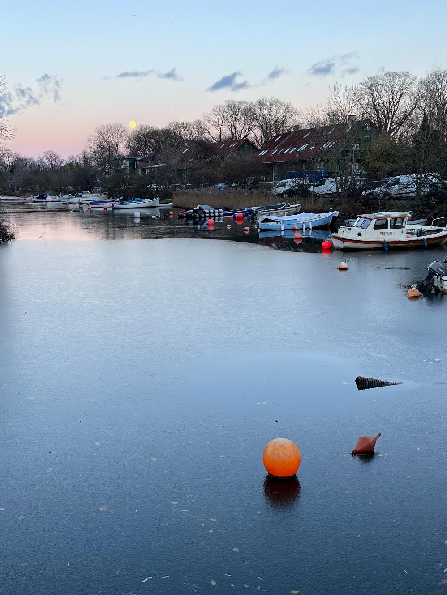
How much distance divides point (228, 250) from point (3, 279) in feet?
37.2

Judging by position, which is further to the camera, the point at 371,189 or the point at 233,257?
the point at 371,189

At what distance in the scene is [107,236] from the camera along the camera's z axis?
39642 mm

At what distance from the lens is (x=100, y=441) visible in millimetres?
7487

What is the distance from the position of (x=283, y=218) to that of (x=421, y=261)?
15.3 metres

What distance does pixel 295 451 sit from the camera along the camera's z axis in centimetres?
660

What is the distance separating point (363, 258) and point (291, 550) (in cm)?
2097

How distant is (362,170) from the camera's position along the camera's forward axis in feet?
157

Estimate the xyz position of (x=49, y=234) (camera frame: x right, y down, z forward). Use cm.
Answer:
(-1100, -400, 4197)

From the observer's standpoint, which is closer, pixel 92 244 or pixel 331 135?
pixel 92 244

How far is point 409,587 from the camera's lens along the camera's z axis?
191 inches

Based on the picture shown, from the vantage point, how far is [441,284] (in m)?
17.2

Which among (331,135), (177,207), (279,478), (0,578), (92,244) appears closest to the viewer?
(0,578)

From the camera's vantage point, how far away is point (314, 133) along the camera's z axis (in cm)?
6916

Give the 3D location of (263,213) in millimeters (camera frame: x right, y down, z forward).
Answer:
(2685, -5676, 45869)

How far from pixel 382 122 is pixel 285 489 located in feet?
235

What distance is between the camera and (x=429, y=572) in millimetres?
5024

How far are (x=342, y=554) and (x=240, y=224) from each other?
41.1 metres

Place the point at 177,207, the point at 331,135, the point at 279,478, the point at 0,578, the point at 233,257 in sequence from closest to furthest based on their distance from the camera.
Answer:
the point at 0,578, the point at 279,478, the point at 233,257, the point at 331,135, the point at 177,207

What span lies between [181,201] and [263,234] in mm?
26599

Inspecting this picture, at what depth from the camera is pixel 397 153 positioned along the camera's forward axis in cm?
4837

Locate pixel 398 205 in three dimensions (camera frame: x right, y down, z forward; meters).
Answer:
(9.81, -5.15, 38.43)

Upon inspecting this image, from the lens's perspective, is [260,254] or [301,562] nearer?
[301,562]
